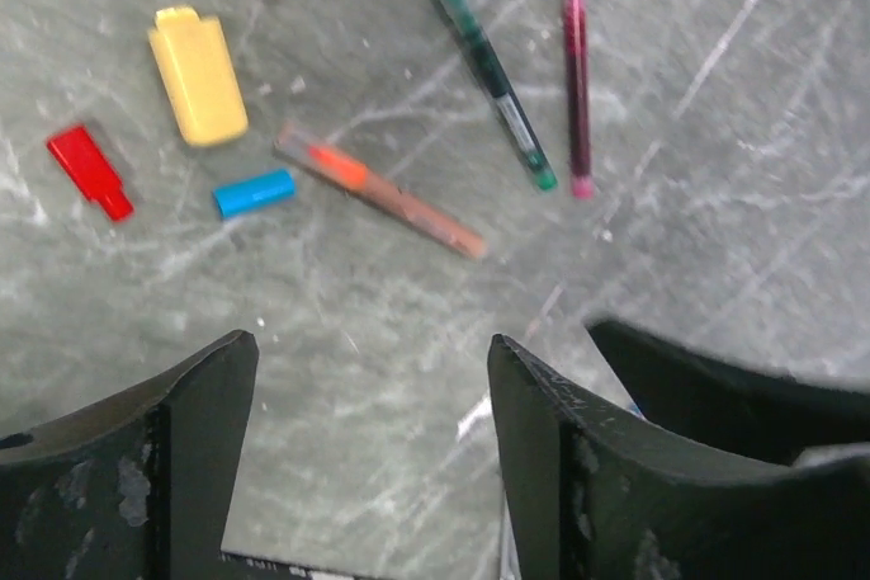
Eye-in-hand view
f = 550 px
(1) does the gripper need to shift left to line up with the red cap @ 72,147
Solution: yep
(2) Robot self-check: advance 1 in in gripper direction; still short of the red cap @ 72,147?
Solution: yep
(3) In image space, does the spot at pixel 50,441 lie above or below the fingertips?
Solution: below
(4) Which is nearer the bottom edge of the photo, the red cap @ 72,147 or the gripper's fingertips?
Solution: the gripper's fingertips
